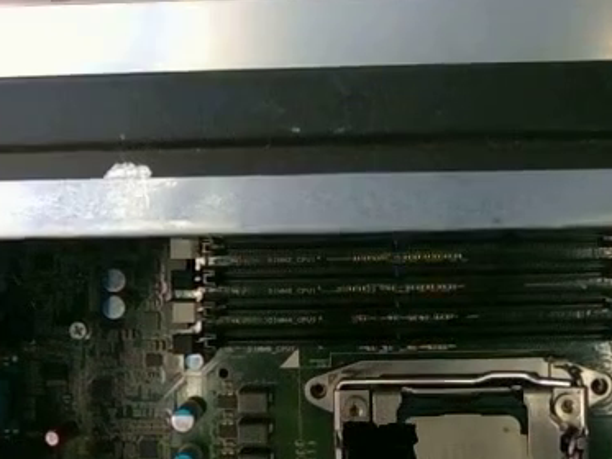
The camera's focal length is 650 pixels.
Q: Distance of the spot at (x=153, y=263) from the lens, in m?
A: 0.227 m.
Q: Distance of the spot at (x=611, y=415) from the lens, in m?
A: 0.215 m.
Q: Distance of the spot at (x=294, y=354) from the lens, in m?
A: 0.223 m.
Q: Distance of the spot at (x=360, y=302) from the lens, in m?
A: 0.220 m.
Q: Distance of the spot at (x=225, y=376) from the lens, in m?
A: 0.225 m.
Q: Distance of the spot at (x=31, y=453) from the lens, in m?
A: 0.219 m.
